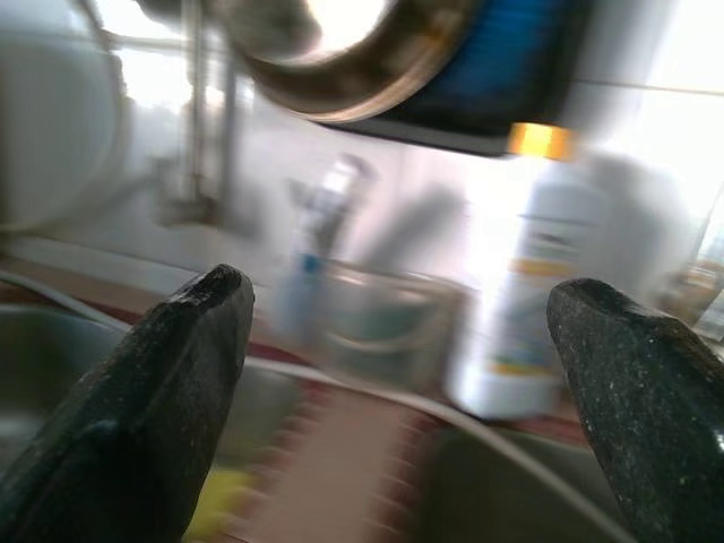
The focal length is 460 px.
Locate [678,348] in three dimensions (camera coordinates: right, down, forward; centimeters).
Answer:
(4.8, 1.2, 6.7)

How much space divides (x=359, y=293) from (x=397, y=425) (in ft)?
0.328

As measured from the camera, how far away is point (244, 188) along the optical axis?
47.5 cm

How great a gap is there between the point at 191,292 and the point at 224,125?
42.7 centimetres

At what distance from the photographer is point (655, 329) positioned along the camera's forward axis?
72 millimetres

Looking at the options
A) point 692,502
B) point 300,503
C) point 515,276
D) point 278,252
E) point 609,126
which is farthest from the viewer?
point 278,252

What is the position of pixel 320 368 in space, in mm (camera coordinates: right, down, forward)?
(-32, 85, 376)

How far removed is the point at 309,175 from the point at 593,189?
0.257 meters

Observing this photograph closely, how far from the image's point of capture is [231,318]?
0.086 meters

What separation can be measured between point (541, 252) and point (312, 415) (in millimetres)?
199

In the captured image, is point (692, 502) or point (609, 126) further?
point (609, 126)

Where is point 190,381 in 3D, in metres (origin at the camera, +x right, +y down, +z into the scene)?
(-0.025, 0.017, 0.068)

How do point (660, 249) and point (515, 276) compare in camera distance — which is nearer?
point (515, 276)

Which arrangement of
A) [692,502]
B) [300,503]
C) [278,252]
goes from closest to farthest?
[692,502], [300,503], [278,252]

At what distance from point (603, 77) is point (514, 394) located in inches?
10.53

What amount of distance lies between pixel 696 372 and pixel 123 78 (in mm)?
567

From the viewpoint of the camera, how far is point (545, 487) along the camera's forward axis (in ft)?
1.116

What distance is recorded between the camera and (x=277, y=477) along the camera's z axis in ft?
0.855

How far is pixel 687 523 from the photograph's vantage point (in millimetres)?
61

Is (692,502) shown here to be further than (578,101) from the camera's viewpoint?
No

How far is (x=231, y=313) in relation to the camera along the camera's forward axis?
0.284 feet

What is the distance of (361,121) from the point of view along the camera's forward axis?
0.408m

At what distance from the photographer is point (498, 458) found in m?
0.345
